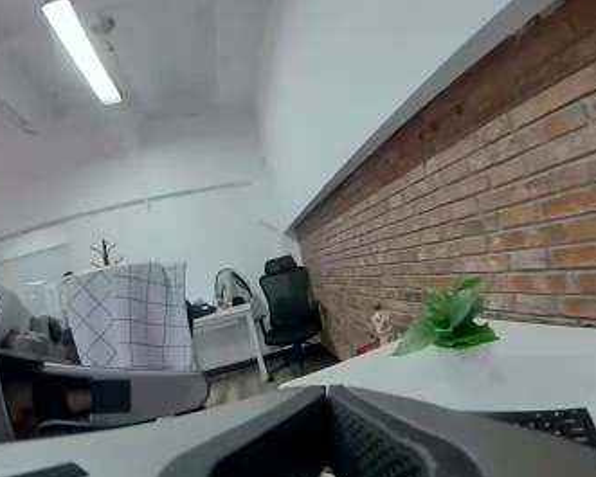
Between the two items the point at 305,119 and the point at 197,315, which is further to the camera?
the point at 197,315

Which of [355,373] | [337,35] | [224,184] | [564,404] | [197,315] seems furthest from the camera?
[224,184]

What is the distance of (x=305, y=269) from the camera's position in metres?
2.81

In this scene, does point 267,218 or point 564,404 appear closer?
point 564,404

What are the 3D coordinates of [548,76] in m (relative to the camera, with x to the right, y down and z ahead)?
(0.529, -0.368, 0.403)

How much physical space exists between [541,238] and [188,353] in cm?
106.3

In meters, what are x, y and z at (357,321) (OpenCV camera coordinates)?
(0.396, 0.560, 1.750)

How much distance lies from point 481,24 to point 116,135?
151.03 inches

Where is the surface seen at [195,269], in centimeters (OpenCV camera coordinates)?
(-114.4, 33.1, 295.0)

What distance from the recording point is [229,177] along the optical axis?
317.6 centimetres

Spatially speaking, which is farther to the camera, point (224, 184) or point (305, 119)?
point (224, 184)

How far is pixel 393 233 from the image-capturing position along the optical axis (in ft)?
3.79

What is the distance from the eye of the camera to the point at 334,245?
1945mm

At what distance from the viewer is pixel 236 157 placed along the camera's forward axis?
322.6cm

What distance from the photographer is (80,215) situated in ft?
9.32

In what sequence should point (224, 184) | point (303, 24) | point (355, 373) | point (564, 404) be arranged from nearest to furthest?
point (564, 404) → point (355, 373) → point (303, 24) → point (224, 184)

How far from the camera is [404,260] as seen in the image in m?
1.11

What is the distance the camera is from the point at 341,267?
6.191 feet

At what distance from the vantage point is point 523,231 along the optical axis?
0.55 metres

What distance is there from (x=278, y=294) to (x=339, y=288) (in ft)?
3.16

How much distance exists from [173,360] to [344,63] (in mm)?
1272

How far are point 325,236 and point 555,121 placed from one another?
174.5 centimetres

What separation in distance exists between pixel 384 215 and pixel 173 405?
1.19 metres
